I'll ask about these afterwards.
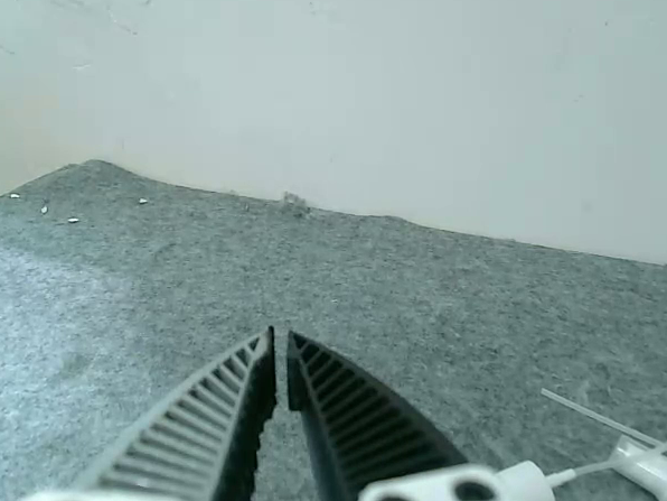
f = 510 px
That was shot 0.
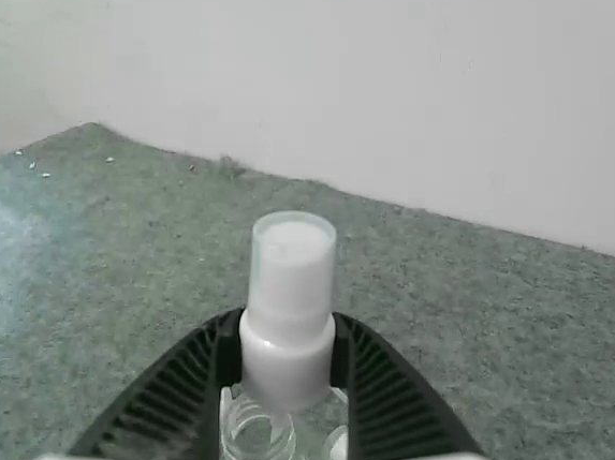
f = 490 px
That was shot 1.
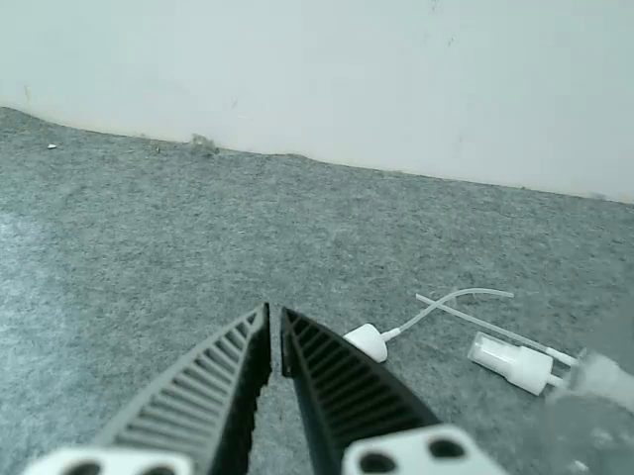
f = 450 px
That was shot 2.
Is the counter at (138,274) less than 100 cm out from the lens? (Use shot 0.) yes
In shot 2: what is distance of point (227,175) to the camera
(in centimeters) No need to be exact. Roughly 51 cm from the viewpoint.
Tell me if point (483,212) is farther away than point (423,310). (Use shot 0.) yes
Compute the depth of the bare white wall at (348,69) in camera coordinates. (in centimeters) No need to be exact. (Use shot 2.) The bare white wall at (348,69) sits about 48 cm away.
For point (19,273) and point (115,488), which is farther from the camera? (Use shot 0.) It would be point (19,273).
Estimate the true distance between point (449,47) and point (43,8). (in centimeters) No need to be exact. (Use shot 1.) That's roughly 42 cm.
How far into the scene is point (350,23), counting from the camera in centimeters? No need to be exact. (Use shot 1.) Close to 34 cm.
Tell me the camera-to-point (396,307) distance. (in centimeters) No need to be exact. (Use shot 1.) I'd estimate 31 cm.
